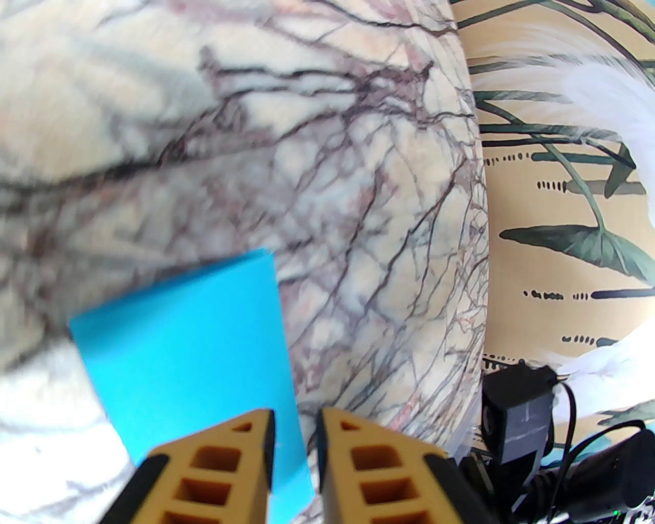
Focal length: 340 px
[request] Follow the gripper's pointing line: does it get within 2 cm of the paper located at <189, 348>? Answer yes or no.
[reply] no
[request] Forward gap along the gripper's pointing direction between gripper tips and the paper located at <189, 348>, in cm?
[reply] 3.9
